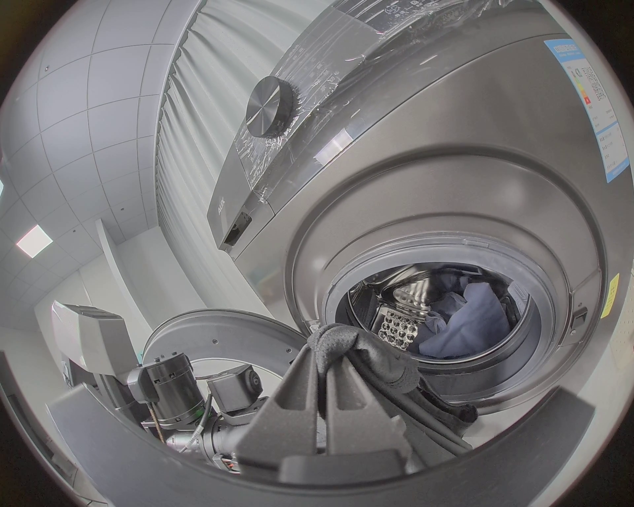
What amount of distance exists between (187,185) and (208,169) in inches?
23.24

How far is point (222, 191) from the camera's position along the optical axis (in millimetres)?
247

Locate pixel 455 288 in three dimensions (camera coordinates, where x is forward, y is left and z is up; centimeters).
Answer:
(41.7, -41.2, -10.5)

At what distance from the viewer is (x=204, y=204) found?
1.361 meters

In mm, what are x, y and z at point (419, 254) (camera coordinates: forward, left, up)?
(132, -87, -2)

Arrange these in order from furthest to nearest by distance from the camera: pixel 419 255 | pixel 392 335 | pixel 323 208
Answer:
pixel 392 335, pixel 323 208, pixel 419 255

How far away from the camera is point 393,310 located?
52.3 centimetres

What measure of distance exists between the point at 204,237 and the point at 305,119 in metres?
1.991

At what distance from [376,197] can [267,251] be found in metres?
0.170

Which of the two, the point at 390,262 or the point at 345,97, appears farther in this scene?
the point at 390,262

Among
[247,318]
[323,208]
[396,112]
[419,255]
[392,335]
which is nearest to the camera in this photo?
[396,112]

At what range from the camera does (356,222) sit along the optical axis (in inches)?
6.39

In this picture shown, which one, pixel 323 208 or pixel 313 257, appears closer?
pixel 323 208

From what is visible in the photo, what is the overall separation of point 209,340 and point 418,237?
1.088ft

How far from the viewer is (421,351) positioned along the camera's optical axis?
32.5 cm

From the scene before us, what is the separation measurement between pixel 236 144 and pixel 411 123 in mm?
201

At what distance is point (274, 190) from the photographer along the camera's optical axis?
0.180 meters

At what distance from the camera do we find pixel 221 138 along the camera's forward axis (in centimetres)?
87.6

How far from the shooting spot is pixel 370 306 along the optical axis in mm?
488

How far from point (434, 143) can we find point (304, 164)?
10.6 centimetres

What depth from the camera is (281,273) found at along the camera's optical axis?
0.255 meters

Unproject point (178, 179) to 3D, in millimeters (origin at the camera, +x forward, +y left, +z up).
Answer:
(1531, 1583, 842)
